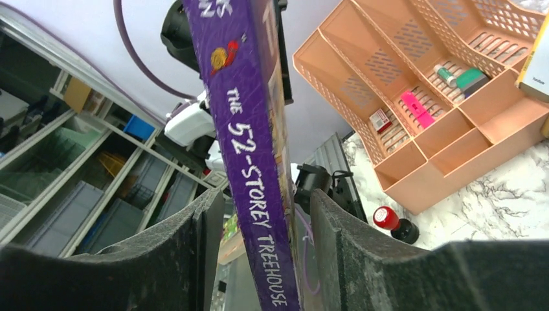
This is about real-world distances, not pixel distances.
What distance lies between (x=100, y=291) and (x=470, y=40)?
773 mm

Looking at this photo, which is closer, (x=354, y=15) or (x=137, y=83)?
(x=354, y=15)

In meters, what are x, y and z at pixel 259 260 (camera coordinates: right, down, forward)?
(-0.007, 0.044, 0.120)

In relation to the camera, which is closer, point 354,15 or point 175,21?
point 175,21

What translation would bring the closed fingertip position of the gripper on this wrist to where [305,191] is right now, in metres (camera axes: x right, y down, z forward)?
(0.063, 0.047, 0.394)

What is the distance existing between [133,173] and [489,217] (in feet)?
8.215

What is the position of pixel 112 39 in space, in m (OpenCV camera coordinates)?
(-0.393, -0.283, 0.667)

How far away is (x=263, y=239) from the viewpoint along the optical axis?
0.375 ft

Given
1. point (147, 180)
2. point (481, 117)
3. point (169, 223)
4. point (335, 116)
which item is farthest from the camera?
point (147, 180)

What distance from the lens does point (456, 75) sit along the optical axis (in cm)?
57.0

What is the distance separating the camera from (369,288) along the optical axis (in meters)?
0.053

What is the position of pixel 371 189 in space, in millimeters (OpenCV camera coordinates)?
(206, 70, 607)

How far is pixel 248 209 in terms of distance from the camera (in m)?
0.108

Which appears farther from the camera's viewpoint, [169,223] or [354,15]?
[354,15]

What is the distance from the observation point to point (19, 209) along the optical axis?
67.30 inches

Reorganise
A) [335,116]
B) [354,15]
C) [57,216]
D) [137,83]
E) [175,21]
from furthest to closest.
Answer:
[57,216] → [335,116] → [137,83] → [354,15] → [175,21]

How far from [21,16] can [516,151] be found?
3.328 feet

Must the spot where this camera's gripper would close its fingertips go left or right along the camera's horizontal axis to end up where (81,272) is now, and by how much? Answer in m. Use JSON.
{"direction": "left", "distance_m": 0.026}

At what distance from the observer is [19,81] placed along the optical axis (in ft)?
7.038

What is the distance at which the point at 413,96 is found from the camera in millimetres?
641

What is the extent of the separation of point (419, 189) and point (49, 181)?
7.840ft

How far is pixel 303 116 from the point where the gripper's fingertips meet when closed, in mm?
694

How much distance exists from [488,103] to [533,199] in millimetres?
151

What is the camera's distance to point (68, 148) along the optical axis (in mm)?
2194

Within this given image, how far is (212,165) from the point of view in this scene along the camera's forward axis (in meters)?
0.590

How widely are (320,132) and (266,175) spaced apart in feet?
2.531

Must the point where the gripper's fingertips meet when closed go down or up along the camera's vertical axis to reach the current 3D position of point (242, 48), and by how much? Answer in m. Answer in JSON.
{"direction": "up", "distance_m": 0.051}
